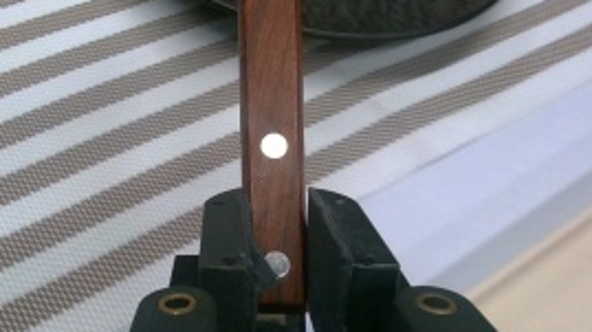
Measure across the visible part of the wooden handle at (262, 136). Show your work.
Real size ≈ 1.4 cm
Opposite edges: (240, 137), (302, 136)
Apparent size = √((302 − 240)² + (137 − 136)²) = 62 px
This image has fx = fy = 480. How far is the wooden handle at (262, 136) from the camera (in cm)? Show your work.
Depth = focal length × real size ÷ apparent size = 480 × 1.4 ÷ 62 = 10.8 cm
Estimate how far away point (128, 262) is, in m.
0.17
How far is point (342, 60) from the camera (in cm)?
21.2
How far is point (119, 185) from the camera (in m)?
0.18
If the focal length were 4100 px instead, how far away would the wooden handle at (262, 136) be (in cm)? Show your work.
Depth = focal length × real size ÷ apparent size = 4100 × 1.4 ÷ 62 = 92.6 cm
